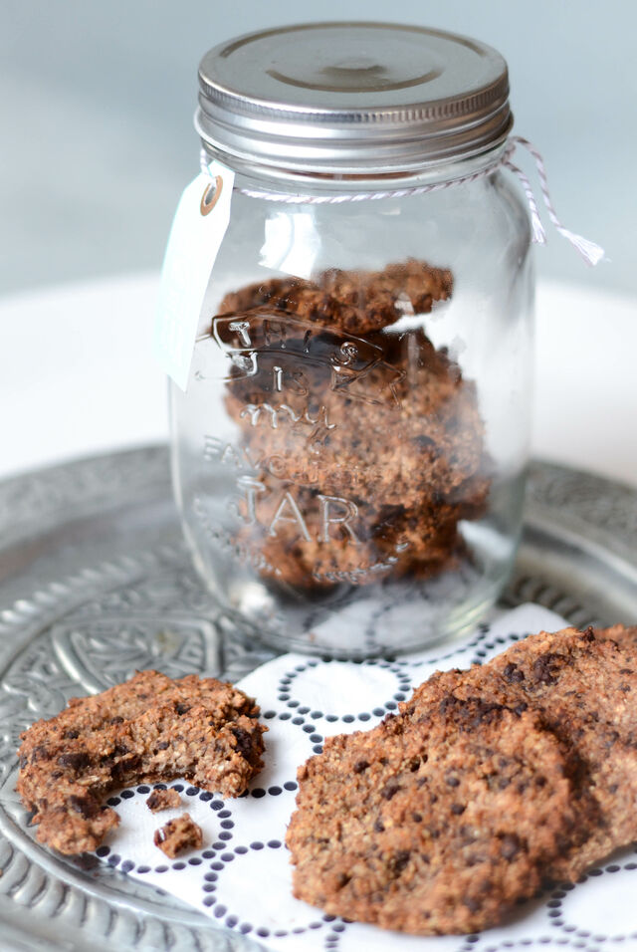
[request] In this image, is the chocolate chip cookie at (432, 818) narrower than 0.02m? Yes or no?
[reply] No
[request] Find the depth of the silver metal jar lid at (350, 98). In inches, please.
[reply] I'd say 15in.
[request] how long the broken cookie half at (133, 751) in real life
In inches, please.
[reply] I make the broken cookie half at (133, 751) about 2in.
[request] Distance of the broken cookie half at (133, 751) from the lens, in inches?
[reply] Around 15in.
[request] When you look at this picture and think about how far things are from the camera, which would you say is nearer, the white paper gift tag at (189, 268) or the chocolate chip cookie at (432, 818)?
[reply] The chocolate chip cookie is nearer.
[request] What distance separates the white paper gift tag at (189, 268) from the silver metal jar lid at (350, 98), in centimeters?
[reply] It comes to 6cm.
